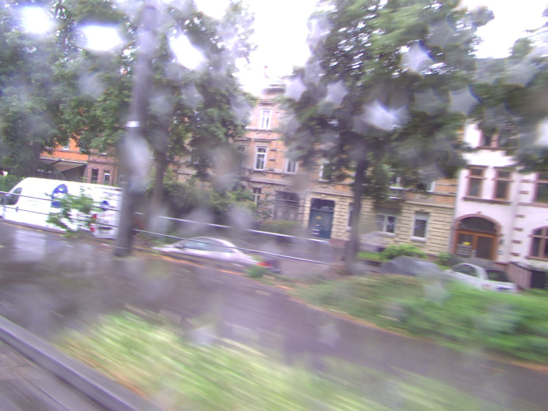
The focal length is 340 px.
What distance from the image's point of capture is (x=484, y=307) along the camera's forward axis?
4.38 metres

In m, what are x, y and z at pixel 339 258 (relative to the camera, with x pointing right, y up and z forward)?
(4.18, -3.28, 21.47)

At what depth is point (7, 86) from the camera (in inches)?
770

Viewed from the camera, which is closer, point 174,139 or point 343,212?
point 174,139

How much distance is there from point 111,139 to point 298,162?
28.6 feet

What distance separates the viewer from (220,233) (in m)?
24.3

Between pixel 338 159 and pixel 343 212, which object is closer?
pixel 338 159

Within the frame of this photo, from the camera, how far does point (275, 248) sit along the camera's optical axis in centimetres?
2242

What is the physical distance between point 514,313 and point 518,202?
24560 mm

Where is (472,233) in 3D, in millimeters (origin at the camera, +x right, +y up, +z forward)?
(14691, -2022, 24977)

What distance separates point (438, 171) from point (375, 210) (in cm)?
1360

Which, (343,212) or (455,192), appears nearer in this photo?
(455,192)

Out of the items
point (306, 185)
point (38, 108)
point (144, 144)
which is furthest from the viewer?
point (306, 185)

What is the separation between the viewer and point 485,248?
2463 cm

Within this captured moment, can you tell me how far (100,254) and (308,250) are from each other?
17.3 m

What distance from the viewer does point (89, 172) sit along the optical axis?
3857 centimetres

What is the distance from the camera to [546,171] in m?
13.6

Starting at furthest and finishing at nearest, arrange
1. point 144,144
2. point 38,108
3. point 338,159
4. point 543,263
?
1. point 543,263
2. point 38,108
3. point 338,159
4. point 144,144

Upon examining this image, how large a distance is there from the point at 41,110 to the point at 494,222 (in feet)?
98.7

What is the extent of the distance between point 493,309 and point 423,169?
11.6m

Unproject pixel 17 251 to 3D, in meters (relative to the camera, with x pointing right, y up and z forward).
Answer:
(-5.05, -0.87, 6.65)

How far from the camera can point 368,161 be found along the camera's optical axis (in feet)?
60.1

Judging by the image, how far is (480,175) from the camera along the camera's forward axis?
96.2 ft
